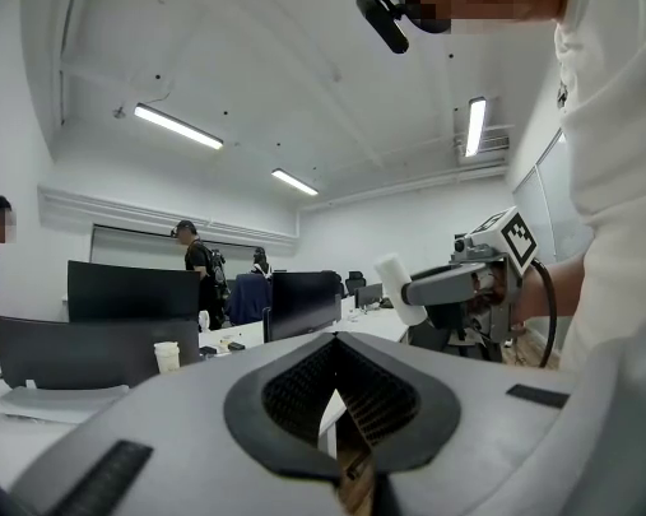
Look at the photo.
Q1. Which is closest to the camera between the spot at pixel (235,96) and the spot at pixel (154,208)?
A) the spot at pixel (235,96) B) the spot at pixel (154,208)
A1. A

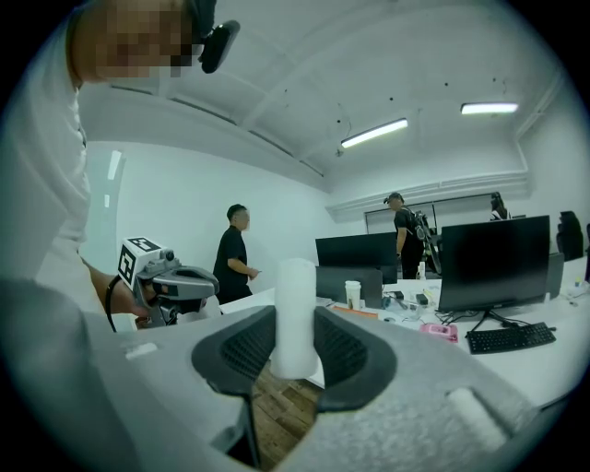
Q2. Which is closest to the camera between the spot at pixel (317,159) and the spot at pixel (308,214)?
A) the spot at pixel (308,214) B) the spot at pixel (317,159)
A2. A

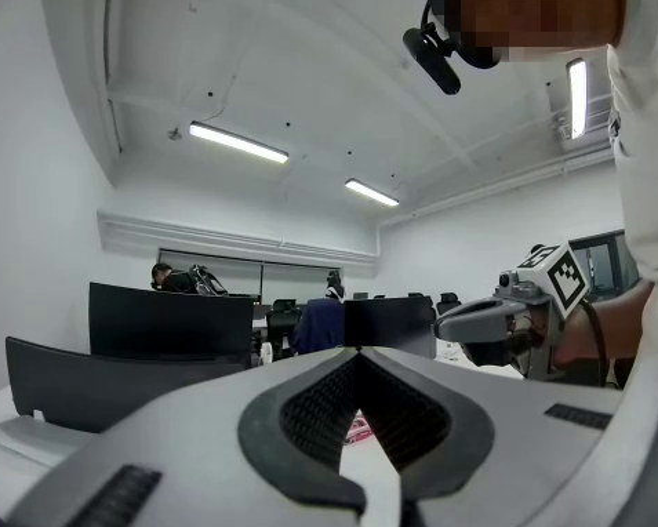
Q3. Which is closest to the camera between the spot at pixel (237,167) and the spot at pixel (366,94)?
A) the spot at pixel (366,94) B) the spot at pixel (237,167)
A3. A

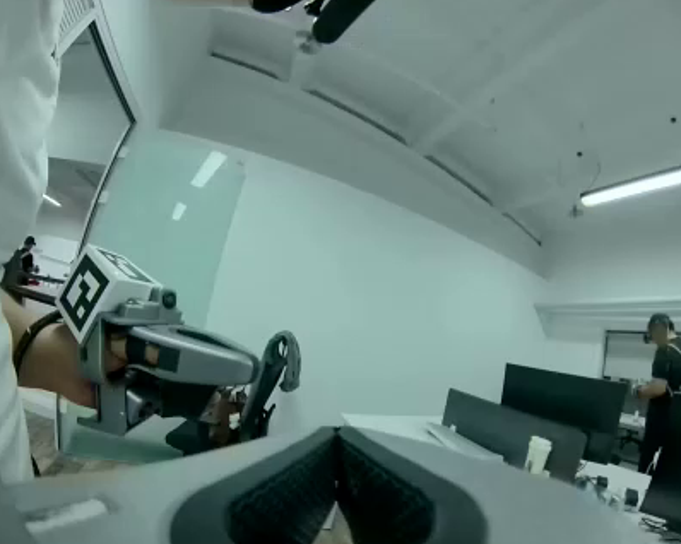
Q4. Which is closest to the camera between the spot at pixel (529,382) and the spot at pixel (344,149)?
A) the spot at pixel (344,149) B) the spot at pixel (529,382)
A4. B

